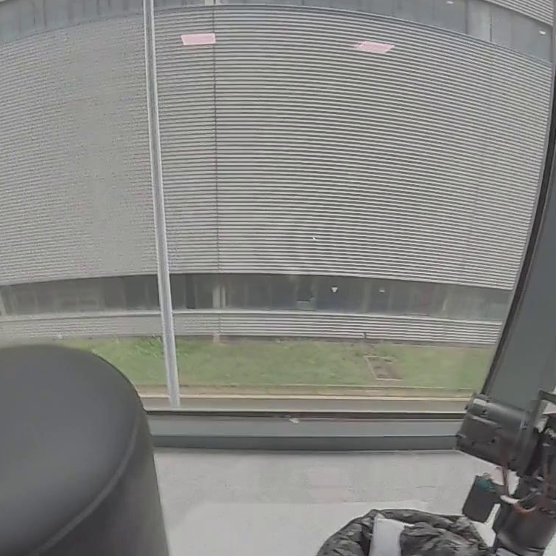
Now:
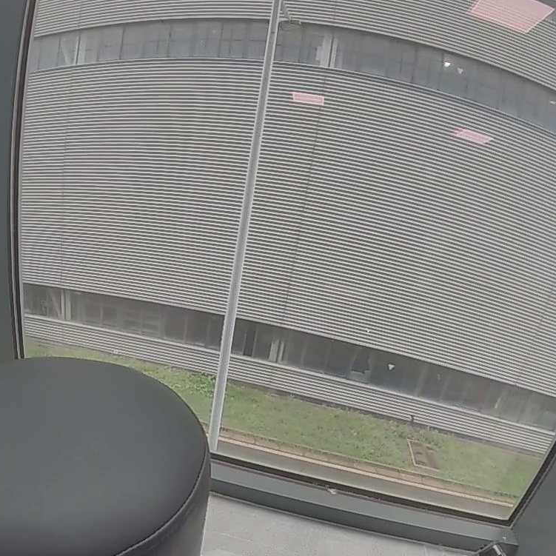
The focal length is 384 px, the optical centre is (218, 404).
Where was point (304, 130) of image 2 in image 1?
[201, 72]
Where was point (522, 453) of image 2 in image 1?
[476, 348]
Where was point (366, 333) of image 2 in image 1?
[301, 262]
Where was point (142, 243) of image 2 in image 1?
[57, 219]
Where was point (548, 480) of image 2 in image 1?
[512, 375]
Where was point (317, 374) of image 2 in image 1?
[261, 313]
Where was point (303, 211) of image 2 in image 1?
[212, 152]
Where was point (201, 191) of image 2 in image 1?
[105, 154]
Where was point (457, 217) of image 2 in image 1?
[370, 128]
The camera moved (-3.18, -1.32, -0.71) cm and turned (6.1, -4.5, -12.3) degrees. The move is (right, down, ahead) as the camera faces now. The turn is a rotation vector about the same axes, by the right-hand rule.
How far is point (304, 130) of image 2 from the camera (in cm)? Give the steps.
Match in image 1: (201, 72)
Lens distortion: too large to triangulate
Estimated depth ≈ 62.2 cm
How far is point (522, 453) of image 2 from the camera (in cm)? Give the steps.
Match in image 1: (476, 348)
Lens distortion: too large to triangulate
Estimated depth ≈ 78.3 cm
